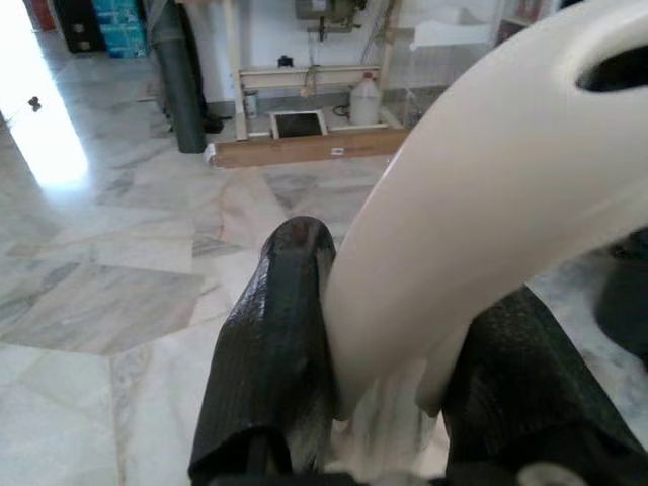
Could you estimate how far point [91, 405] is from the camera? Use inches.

34.2 in.

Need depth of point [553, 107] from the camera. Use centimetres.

6.8 cm.

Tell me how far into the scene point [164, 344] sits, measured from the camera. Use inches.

39.0 in.

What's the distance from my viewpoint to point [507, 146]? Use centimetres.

7.2 cm.

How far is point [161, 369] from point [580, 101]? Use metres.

1.015 m.

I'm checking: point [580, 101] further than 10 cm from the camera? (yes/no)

No.

